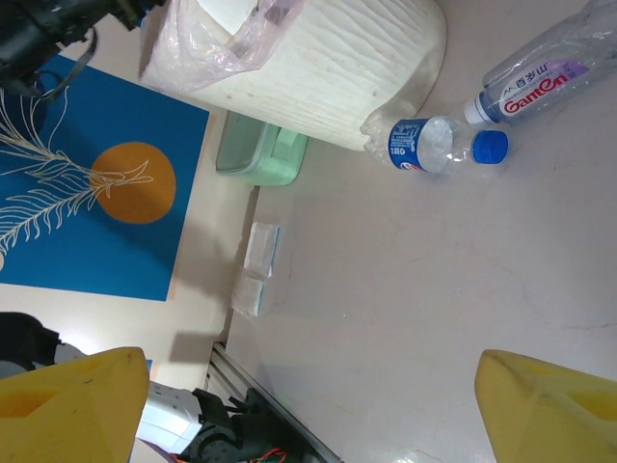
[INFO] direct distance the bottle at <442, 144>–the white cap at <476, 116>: 0.04 meters.
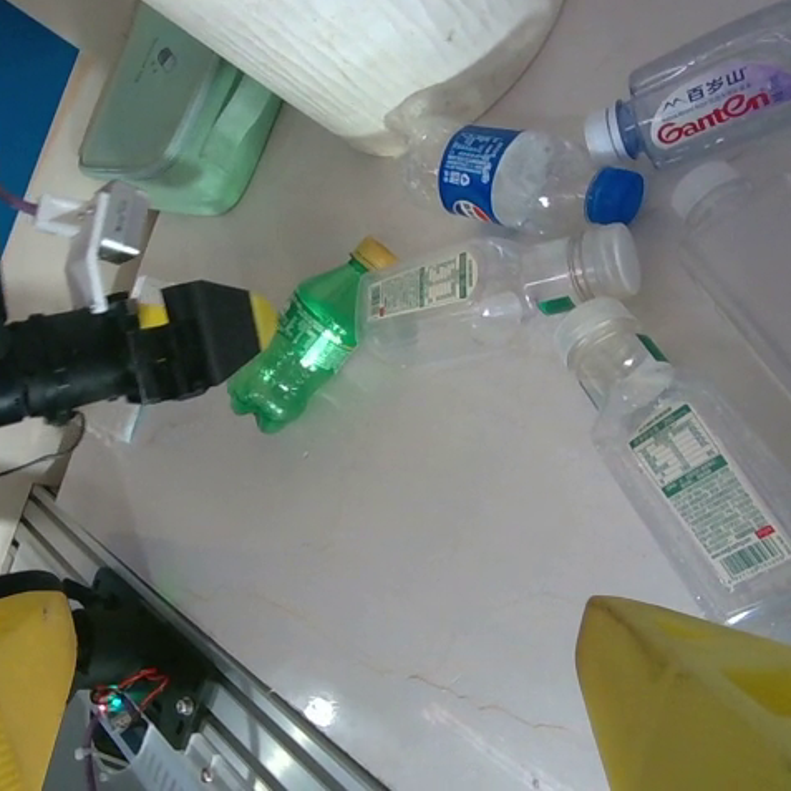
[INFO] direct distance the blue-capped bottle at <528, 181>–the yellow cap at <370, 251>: 0.12 meters.
